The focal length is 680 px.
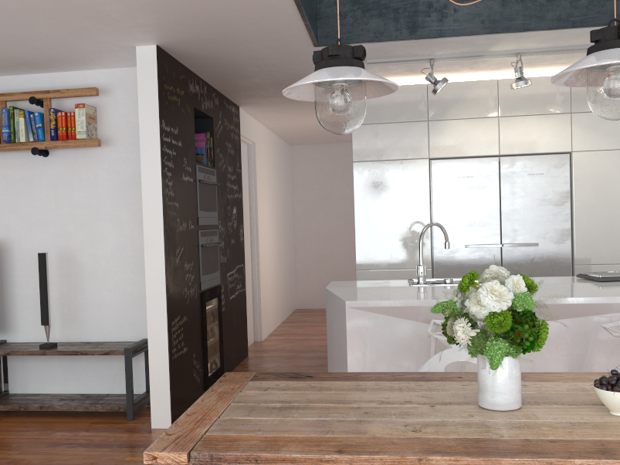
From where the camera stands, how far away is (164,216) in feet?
14.6

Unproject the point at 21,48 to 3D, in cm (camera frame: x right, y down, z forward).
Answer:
(-185, -118, 436)

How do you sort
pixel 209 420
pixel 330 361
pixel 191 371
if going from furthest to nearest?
pixel 191 371 → pixel 330 361 → pixel 209 420

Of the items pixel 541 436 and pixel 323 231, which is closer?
pixel 541 436

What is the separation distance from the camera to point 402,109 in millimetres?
5746

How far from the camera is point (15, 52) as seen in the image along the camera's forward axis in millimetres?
4473

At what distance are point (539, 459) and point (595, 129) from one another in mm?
4481

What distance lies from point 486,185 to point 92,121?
316cm

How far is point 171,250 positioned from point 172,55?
4.42 ft

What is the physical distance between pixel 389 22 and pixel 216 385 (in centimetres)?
293

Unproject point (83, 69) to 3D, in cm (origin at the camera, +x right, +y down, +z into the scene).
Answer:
(-167, -120, 500)

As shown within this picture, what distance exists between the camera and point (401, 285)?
174 inches

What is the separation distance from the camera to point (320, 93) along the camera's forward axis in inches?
84.6

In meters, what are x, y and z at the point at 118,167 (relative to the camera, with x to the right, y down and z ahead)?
(-1.42, -0.48, 5.03)

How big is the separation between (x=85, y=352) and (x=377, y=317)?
2.15 metres

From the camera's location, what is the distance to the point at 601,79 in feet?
6.74

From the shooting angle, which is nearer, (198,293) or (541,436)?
(541,436)

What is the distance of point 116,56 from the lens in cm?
466

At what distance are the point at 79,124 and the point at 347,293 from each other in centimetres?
229

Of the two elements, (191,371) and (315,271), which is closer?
(191,371)

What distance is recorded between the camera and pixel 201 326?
17.1ft

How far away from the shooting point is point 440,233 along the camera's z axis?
5.74m

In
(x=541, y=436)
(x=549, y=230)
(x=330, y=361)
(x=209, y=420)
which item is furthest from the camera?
(x=549, y=230)
